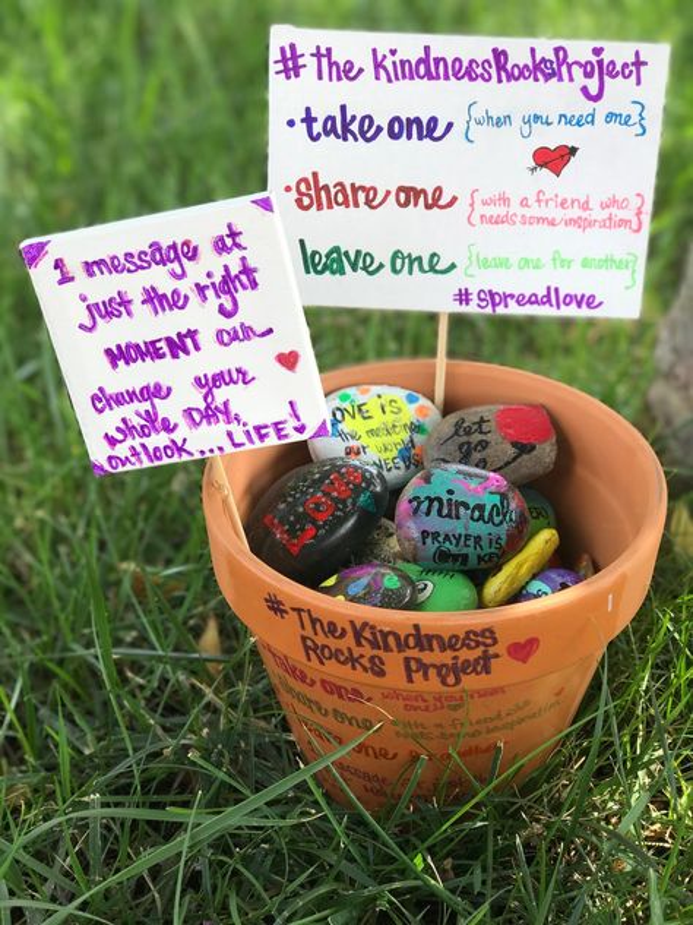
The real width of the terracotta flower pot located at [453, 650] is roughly 19.2 cm.
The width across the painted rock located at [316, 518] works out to 6.6 cm.
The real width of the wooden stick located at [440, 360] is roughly 0.5 cm.
